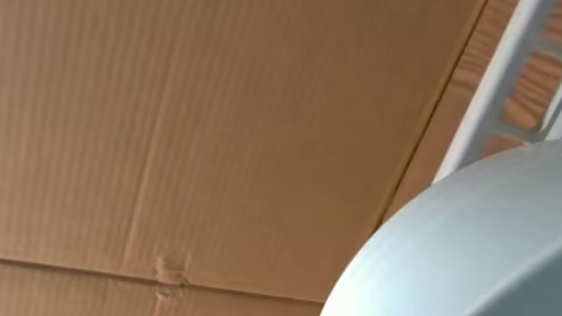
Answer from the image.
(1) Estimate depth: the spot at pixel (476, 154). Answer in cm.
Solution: 22.9 centimetres, roughly.
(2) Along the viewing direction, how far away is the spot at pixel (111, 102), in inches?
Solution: I'd say 14.9 inches.
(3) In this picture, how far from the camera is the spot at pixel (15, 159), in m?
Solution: I'd estimate 0.380 metres.
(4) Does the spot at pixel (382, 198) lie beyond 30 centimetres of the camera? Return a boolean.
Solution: true
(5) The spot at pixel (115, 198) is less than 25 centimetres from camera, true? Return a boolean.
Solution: false
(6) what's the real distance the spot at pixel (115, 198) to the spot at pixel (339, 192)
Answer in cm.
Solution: 19.5 centimetres or so.
